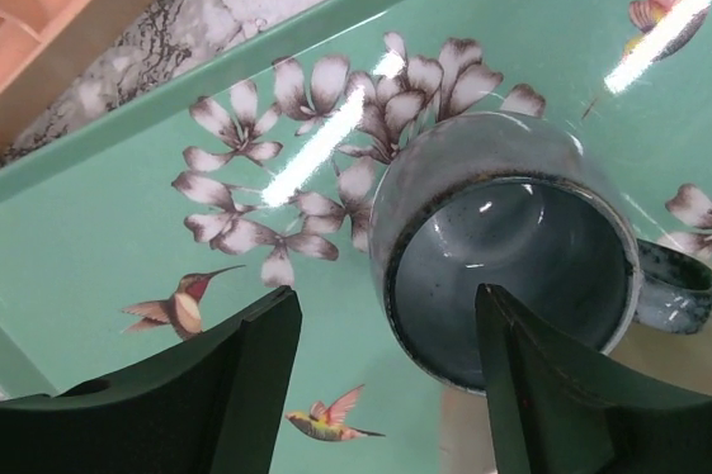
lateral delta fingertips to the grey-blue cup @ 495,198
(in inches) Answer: About 1.8 inches right, I think.
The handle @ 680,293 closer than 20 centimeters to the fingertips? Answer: Yep.
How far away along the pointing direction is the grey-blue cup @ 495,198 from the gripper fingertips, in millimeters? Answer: 74 millimeters more.
